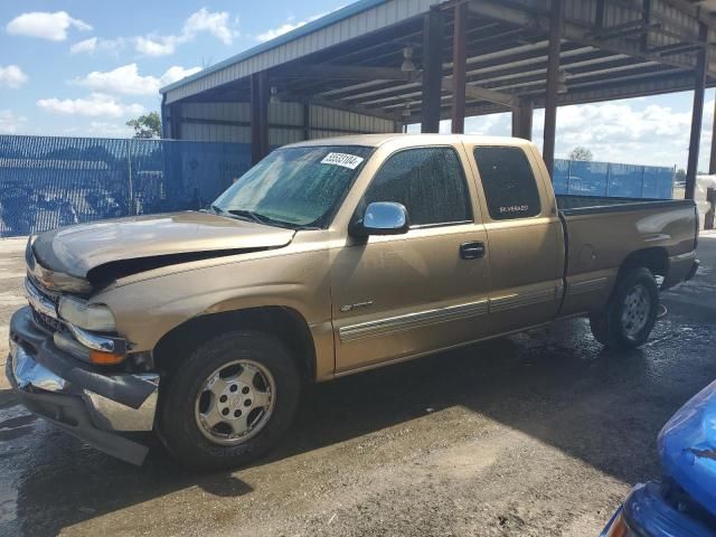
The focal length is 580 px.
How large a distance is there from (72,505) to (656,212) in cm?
541

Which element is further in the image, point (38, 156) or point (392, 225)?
point (38, 156)

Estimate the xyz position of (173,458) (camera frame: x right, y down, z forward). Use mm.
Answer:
(-1022, 1053, 3215)

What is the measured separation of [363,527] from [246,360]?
108 cm

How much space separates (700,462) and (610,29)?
12824 millimetres

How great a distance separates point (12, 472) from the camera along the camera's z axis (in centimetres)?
330

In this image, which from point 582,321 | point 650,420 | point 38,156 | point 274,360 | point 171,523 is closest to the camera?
point 171,523

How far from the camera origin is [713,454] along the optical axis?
1.41 meters

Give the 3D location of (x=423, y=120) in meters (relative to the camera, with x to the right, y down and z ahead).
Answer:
(1.17, -2.64, 10.31)

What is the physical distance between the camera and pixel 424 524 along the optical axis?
2811mm

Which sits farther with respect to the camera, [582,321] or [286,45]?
[286,45]

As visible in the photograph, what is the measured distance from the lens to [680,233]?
5977mm

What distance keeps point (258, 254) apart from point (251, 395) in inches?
31.9

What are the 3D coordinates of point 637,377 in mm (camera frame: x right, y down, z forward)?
(2363, 924, 4902)

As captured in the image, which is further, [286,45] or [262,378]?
[286,45]

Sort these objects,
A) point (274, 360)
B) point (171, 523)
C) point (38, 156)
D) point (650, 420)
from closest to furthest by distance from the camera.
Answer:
point (171, 523), point (274, 360), point (650, 420), point (38, 156)

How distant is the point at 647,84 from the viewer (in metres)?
19.5

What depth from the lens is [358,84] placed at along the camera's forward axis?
842 inches

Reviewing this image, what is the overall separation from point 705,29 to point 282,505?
15831mm

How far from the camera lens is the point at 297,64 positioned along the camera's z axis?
1638cm

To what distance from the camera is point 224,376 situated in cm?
324

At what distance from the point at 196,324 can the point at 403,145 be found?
1854 millimetres

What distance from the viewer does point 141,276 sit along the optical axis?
2.93 metres
